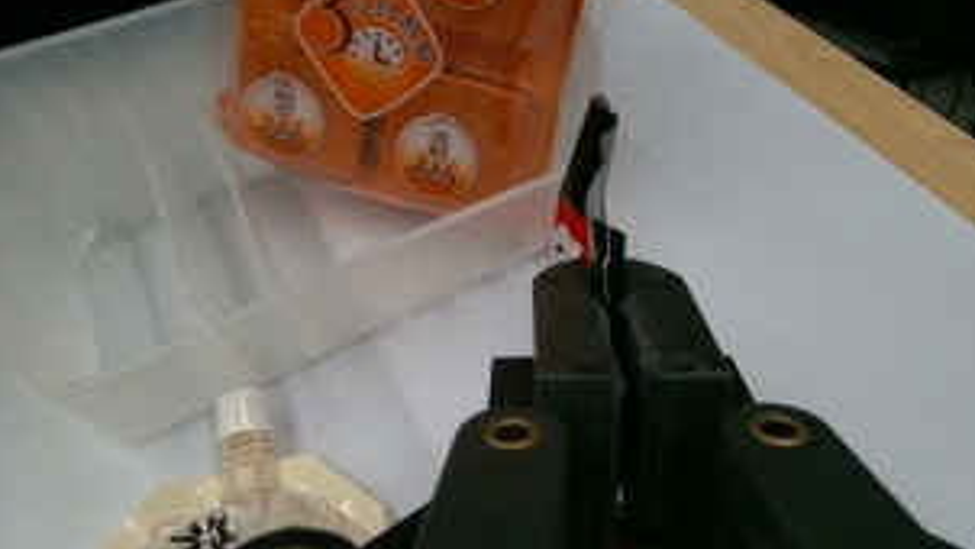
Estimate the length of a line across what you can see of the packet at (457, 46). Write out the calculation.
True span ≈ 14.9 cm
Opposite edges: (237, 46), (598, 46)
Apparent span = 598 - 237 = 361 px
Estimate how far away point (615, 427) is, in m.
0.08
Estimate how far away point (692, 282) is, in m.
0.30
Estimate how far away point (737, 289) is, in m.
0.30
